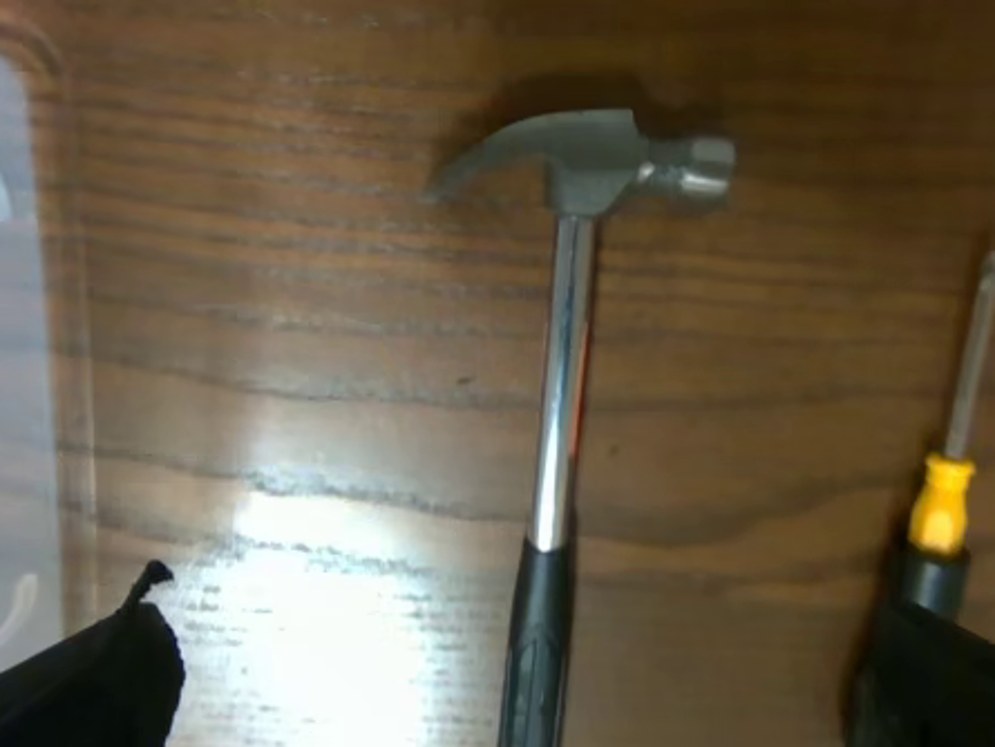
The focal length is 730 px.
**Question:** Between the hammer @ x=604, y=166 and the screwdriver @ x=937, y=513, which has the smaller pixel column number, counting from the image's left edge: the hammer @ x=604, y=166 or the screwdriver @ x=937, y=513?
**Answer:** The hammer.

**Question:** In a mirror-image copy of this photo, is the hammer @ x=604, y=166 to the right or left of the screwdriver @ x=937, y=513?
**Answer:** Right.

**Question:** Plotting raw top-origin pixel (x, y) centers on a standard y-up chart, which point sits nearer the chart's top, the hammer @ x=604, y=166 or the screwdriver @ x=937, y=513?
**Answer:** The screwdriver.

